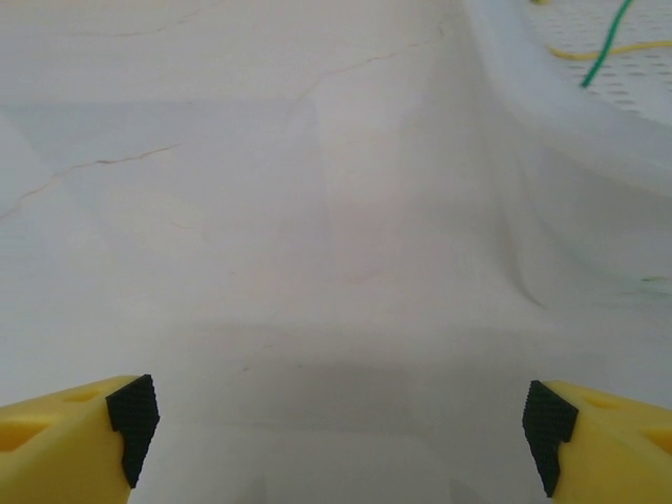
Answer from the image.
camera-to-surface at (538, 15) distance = 293mm
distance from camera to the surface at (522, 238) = 182mm
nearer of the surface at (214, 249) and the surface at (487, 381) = the surface at (487, 381)
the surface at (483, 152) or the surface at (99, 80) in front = the surface at (483, 152)
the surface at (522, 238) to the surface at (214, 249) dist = 139mm
